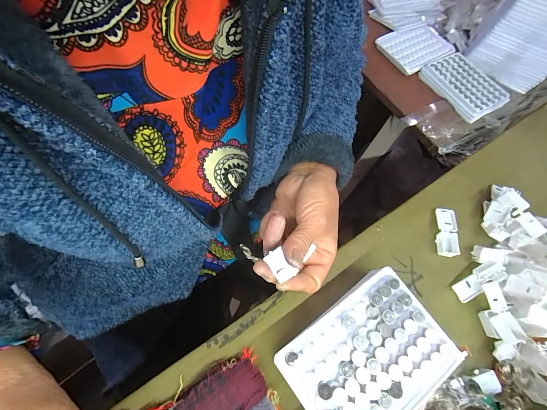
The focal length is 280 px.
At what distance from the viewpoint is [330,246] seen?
273 mm

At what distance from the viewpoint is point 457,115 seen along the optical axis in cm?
46.4

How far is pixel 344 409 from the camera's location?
209 mm

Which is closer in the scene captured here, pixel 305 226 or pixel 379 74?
pixel 305 226

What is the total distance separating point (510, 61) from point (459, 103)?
0.126m

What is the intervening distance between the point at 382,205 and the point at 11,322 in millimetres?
1112

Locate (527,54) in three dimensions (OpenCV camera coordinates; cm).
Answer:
(43.1, -25.6, 47.5)

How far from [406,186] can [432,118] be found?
678 mm

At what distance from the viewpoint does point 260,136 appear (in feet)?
0.709

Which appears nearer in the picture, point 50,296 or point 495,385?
point 495,385

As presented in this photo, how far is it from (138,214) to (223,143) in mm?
97

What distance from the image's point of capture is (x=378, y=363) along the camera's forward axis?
0.223 meters

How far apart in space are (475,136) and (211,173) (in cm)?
43.2

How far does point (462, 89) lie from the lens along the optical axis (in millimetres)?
473

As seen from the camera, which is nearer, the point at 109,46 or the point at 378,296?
the point at 109,46

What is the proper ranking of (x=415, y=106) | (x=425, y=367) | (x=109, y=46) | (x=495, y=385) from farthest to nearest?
(x=415, y=106), (x=495, y=385), (x=425, y=367), (x=109, y=46)

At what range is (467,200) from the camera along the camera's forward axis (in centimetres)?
34.7

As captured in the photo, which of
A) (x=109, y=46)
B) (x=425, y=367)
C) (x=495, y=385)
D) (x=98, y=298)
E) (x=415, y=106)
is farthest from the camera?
(x=415, y=106)

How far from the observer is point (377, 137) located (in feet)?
1.970

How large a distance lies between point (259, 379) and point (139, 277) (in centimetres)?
18.3

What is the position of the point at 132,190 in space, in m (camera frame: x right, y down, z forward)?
(-0.097, -0.010, 0.194)

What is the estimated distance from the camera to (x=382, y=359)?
0.739ft

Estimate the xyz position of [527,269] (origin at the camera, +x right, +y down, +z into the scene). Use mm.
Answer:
(253, 64, 278)
